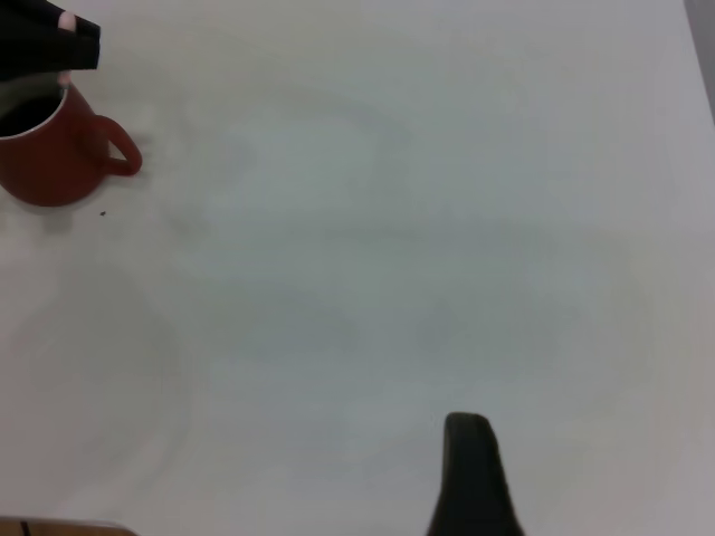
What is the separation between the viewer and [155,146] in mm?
617

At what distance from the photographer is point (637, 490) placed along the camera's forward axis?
1.546ft

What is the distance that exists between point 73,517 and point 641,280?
0.458 m

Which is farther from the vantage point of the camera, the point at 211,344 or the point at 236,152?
the point at 236,152

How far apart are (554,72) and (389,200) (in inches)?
8.56

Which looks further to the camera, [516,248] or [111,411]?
[516,248]

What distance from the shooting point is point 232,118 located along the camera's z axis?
0.631 metres

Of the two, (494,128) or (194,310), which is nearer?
(194,310)

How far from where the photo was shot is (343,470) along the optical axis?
0.479 meters

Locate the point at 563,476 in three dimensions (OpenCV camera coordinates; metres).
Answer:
(0.147, 0.141, 0.476)

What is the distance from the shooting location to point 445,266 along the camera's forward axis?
0.555 metres

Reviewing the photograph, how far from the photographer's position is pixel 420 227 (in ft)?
1.881

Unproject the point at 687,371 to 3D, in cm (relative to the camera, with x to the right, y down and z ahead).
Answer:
(25.0, 7.3, 51.1)

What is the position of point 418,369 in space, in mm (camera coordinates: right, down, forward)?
(51, 72, 514)

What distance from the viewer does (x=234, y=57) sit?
66.7 cm

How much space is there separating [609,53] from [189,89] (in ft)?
1.331

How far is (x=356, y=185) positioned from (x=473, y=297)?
0.469 ft

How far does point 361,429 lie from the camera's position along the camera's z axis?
1.616 ft

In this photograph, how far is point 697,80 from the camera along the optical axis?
2.123ft

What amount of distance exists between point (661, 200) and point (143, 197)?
0.444m

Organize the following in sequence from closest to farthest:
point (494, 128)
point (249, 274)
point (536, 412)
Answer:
point (536, 412) → point (249, 274) → point (494, 128)

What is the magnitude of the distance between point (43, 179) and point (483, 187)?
36.6 cm

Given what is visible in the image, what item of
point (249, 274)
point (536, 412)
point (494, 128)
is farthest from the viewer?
point (494, 128)
